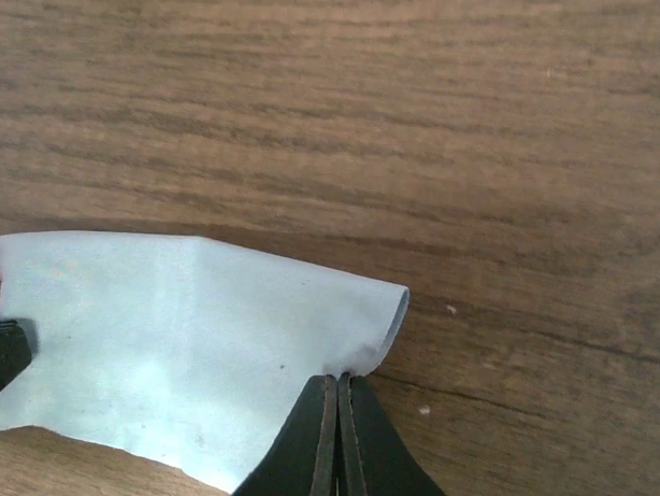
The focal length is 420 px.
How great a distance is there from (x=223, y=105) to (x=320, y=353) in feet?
0.262

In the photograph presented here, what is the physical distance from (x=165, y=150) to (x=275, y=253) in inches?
1.95

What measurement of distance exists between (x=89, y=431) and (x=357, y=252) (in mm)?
98

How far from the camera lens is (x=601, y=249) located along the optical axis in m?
0.104

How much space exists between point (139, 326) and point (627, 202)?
135 mm

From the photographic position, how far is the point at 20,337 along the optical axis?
0.125 meters

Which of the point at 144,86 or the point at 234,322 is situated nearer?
the point at 234,322

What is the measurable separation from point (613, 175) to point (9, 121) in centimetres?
19.0

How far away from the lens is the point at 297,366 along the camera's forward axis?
10.6 centimetres

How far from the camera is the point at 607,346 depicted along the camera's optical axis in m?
0.103

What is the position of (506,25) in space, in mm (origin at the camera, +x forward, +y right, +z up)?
(112, 47, 60)

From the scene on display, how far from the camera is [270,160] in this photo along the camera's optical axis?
124mm

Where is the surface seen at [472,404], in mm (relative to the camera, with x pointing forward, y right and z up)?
(109, 37, -41)

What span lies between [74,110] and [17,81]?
1.07 inches

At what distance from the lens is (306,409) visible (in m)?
0.075

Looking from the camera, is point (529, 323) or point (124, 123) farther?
point (124, 123)

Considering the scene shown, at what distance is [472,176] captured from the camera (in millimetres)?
112

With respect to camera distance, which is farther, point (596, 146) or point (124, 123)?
point (124, 123)

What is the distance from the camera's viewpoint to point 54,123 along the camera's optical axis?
0.142 metres

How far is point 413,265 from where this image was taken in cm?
11.4

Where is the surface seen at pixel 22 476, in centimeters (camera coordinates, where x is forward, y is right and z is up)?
(13.8, -10.2, -7.6)
